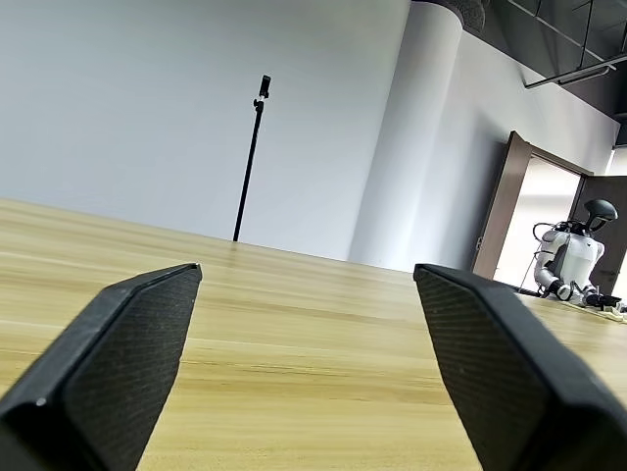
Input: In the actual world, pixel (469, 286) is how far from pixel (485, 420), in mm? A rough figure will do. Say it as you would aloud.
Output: thirty millimetres
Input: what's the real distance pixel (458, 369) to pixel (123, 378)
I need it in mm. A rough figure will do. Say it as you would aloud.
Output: seventy-nine millimetres
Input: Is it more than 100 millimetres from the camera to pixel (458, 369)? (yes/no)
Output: no
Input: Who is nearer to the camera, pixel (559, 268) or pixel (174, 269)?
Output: pixel (174, 269)
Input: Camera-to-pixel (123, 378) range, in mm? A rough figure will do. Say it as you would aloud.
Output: sixty-four millimetres
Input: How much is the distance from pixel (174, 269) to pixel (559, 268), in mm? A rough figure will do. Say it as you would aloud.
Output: one thousand six hundred twenty-nine millimetres
